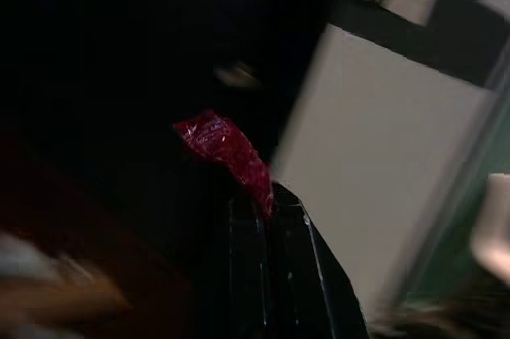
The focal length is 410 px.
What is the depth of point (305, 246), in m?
0.079
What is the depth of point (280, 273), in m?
0.074
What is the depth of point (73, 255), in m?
0.427
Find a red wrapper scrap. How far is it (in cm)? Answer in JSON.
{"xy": [227, 152], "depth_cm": 9.9}
